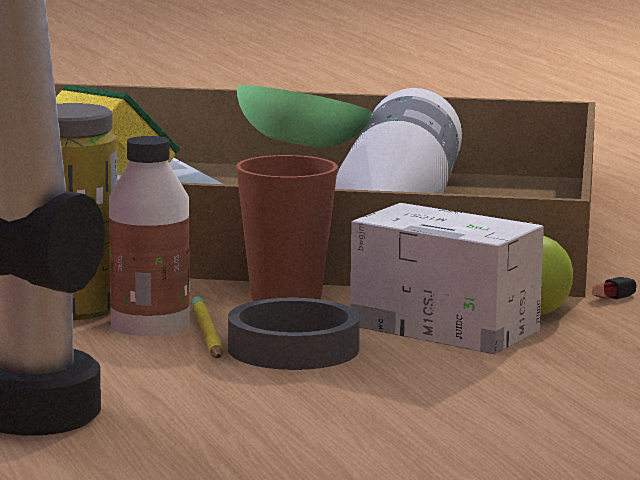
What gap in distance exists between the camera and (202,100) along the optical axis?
198.8 centimetres

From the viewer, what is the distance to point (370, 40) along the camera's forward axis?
2.745 meters

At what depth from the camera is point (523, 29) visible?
9.346ft

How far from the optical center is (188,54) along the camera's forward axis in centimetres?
262.5

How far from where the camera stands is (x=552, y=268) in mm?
1498

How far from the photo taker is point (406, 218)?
148.7 centimetres

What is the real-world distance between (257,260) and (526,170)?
0.492m

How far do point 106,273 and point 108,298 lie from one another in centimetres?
1.9

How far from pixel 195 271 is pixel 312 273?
11.7 cm

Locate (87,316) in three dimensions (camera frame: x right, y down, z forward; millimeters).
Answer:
(-169, 55, 1507)

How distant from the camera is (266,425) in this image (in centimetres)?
129.4

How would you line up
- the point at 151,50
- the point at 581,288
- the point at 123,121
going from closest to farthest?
the point at 581,288
the point at 123,121
the point at 151,50

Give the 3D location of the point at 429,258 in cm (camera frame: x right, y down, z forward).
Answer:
(7.6, 1.3, 145.0)

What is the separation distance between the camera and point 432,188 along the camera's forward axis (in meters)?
1.687

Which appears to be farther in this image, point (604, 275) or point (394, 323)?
point (604, 275)

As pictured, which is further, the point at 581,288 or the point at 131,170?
the point at 581,288

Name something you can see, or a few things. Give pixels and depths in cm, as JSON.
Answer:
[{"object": "bowl", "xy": [301, 116], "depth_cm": 178.1}]

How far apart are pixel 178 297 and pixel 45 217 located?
0.248m
